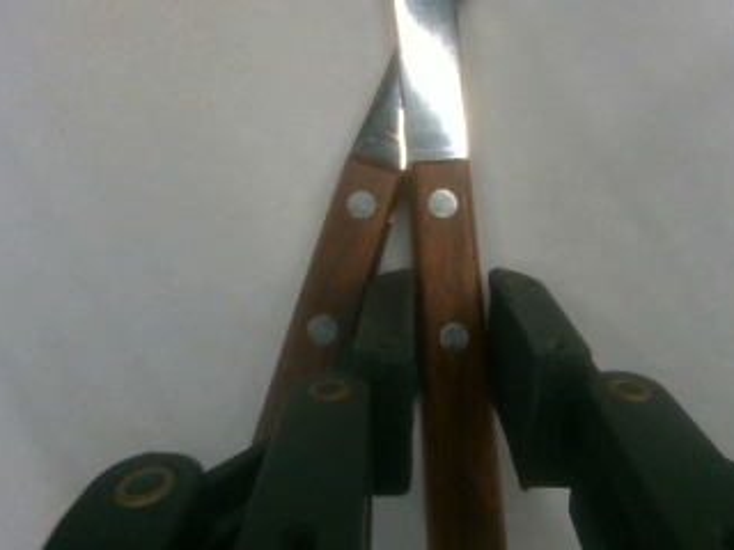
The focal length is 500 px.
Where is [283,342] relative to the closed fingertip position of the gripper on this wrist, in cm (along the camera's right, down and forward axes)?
(-3.6, 0.6, 0.1)

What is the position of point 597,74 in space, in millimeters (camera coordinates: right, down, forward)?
(54, -47, 112)

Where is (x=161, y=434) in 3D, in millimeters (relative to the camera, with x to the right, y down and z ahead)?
(-45, 35, 113)

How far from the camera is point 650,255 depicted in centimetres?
10.8

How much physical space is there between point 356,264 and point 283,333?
0.104ft

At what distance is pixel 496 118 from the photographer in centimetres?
11.3

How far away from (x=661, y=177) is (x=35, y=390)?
0.149 metres

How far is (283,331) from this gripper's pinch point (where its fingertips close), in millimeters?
37

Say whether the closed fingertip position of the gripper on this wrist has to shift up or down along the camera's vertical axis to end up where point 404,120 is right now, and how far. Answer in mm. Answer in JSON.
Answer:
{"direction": "up", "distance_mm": 39}

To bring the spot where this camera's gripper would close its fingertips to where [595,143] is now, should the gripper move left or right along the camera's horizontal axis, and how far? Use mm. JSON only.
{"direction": "right", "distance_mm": 35}

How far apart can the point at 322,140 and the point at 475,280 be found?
2.00 inches

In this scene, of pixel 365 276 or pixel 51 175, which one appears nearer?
pixel 365 276

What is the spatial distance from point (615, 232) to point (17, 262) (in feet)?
0.444

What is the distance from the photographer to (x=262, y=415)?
110 millimetres

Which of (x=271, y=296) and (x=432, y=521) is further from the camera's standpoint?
(x=271, y=296)

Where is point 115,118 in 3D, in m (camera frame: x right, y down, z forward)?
(-0.057, -0.036, 0.118)

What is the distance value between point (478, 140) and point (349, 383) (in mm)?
70

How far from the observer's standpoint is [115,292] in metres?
0.116

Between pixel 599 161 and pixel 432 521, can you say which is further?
pixel 599 161

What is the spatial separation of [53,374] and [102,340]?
0.042 ft

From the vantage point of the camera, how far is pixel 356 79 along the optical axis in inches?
4.55

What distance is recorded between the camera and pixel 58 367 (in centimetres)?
11.5

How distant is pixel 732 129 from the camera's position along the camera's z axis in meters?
0.109

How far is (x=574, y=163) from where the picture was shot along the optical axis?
0.111m

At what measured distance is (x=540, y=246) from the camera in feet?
0.361
